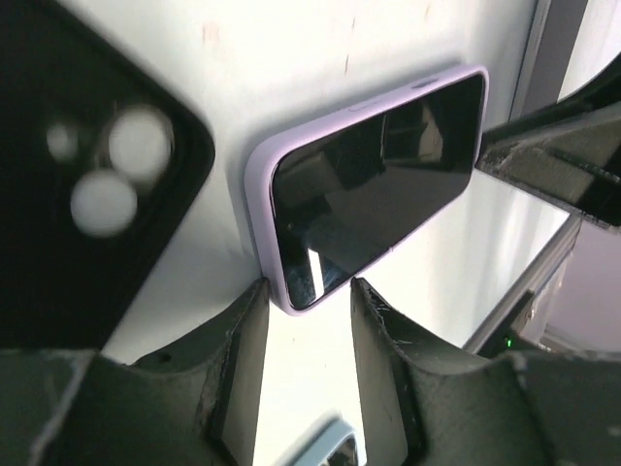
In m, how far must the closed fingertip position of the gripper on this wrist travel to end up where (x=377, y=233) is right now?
0.044

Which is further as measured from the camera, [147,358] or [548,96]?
[548,96]

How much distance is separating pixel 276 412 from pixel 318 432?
5.7 centimetres

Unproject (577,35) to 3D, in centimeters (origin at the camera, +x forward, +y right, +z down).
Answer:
(30.3, 21.3, -16.2)

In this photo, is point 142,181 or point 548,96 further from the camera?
point 548,96

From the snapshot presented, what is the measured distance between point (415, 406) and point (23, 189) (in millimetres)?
92

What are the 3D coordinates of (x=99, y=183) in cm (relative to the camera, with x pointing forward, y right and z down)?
(9.7, -5.5, -1.3)

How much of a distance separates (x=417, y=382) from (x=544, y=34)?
0.283m

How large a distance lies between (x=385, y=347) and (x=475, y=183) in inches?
8.76

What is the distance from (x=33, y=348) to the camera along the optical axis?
0.313ft

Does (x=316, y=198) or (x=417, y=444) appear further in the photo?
(x=316, y=198)

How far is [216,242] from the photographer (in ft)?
0.427

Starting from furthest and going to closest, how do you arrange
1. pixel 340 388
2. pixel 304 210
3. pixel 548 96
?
pixel 548 96
pixel 340 388
pixel 304 210

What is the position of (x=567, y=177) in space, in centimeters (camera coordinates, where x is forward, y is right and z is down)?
(20.0, 13.5, -3.1)

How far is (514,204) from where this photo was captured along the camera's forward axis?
0.350m

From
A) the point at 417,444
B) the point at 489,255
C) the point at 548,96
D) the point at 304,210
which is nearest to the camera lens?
the point at 417,444

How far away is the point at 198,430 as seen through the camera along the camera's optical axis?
0.061 m

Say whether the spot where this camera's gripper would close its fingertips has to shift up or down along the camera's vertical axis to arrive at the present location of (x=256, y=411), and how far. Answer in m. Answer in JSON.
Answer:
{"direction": "down", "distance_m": 0.035}

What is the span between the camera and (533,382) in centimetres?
3.2

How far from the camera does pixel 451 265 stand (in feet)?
0.964

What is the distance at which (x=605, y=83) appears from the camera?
212 mm

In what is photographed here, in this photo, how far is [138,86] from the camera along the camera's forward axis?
93mm

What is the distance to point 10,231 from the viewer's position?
8.4 centimetres

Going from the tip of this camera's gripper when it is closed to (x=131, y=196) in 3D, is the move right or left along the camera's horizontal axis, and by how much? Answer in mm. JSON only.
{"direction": "left", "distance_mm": 48}

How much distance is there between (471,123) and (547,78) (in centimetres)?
12.8

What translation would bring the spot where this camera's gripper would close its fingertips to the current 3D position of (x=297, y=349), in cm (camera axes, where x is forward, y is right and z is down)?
(3.8, -0.6, 3.8)

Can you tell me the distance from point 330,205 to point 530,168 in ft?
0.410
